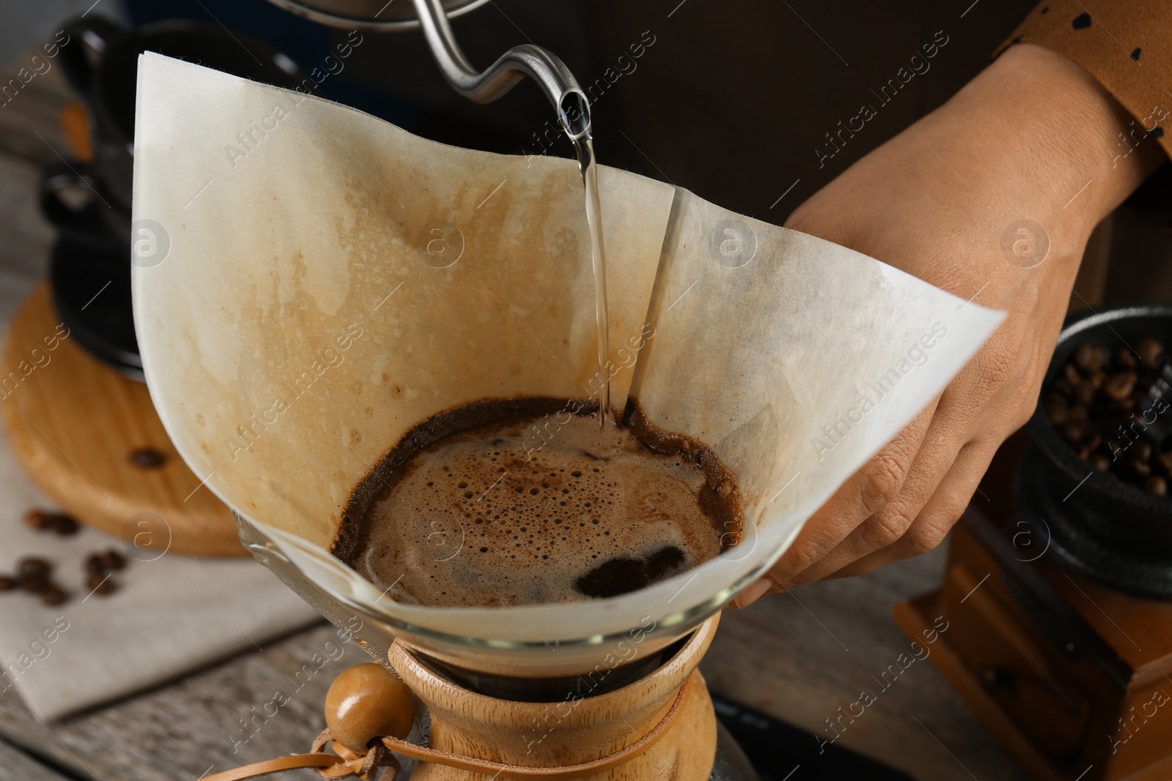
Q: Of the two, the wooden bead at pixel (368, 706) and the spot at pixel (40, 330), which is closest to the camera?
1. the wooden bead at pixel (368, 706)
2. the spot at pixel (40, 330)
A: 1.
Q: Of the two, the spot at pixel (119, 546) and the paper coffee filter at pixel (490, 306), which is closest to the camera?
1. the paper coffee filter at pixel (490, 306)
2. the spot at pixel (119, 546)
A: 1.
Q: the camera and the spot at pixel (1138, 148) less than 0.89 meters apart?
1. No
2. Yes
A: 2.
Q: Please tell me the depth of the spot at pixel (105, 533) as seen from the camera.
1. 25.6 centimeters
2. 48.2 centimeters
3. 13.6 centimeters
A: 2.
